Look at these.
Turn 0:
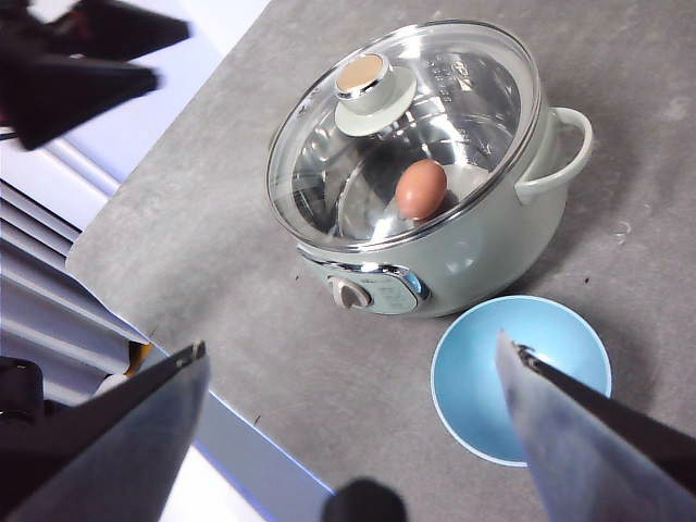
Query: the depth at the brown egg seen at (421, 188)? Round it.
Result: 42 cm
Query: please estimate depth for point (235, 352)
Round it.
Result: 54 cm
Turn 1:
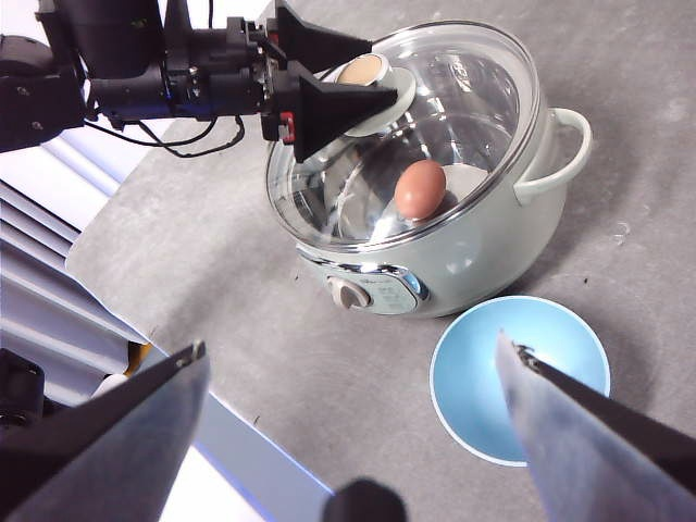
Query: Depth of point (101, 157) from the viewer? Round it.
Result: 140 cm
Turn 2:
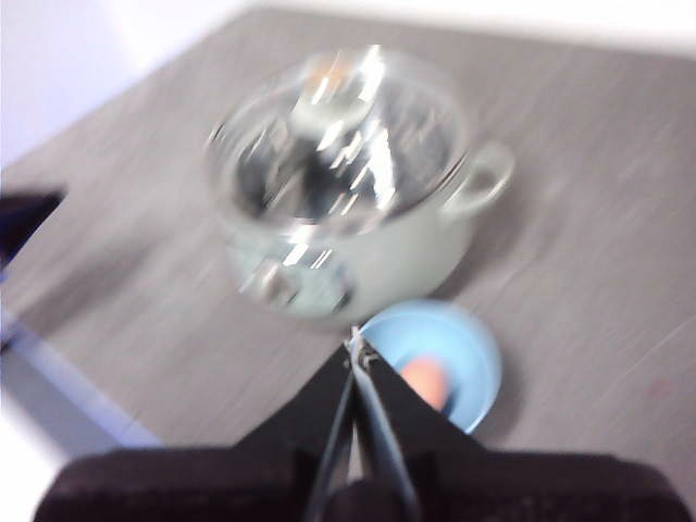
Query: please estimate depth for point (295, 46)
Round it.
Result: 87 cm
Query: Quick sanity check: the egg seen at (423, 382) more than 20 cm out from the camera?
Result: yes
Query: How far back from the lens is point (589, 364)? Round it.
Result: 41 cm
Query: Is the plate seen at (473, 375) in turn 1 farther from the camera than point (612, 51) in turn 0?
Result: no
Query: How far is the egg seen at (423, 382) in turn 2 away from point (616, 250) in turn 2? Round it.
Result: 24 cm
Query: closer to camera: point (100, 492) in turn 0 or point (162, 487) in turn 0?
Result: point (100, 492) in turn 0
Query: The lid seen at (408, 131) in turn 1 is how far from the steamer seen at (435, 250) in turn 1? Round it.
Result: 18 cm
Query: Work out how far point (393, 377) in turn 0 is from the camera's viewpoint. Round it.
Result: 44 cm
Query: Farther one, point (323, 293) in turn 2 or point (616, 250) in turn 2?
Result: point (616, 250) in turn 2
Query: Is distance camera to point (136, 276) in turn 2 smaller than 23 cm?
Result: no
